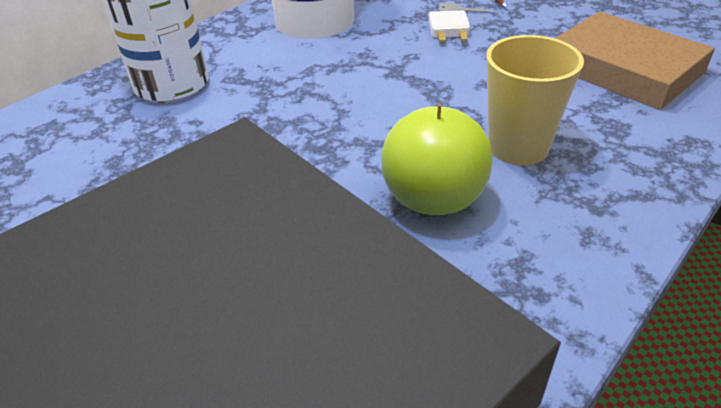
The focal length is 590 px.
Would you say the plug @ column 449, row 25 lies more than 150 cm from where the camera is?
no
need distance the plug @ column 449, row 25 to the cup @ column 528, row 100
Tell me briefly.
Roughly 22.7 cm.
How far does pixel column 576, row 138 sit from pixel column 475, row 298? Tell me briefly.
I'd say 24.1 cm.
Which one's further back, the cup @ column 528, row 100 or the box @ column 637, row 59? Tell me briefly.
The box is the farther one.
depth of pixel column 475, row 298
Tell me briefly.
Roughly 28.5 cm.
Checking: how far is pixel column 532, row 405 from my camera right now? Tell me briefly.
Roughly 29.2 cm from the viewpoint.
